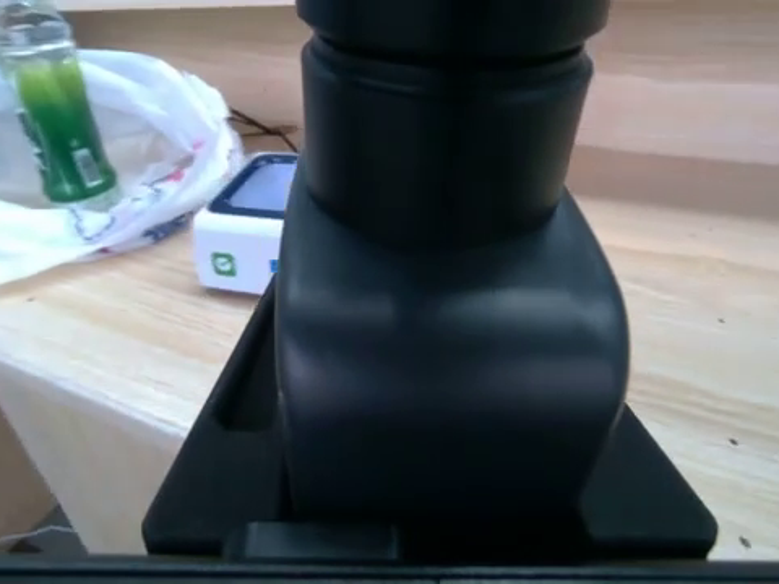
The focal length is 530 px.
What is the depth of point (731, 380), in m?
0.29
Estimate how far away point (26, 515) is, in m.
1.32
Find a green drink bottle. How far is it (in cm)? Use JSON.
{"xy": [28, 38], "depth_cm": 46.2}
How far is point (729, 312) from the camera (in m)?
0.34
